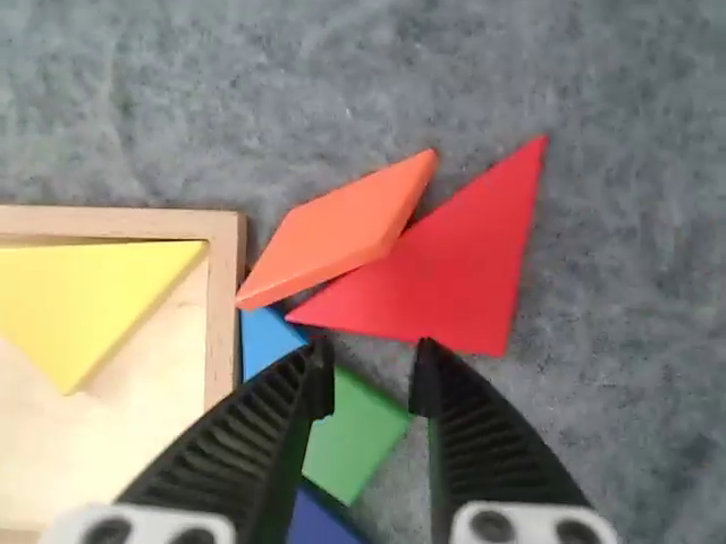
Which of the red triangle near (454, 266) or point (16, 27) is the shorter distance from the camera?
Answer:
red triangle near (454, 266)
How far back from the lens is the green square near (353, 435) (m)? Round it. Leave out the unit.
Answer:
0.16
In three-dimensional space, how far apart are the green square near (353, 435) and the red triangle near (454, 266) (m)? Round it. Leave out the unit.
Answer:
0.06
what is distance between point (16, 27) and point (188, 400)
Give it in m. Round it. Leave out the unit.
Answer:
0.14
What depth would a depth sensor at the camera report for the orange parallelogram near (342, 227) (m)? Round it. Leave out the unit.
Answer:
0.15
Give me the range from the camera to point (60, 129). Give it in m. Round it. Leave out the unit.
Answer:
0.17
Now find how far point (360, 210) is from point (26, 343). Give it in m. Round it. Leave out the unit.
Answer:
0.12
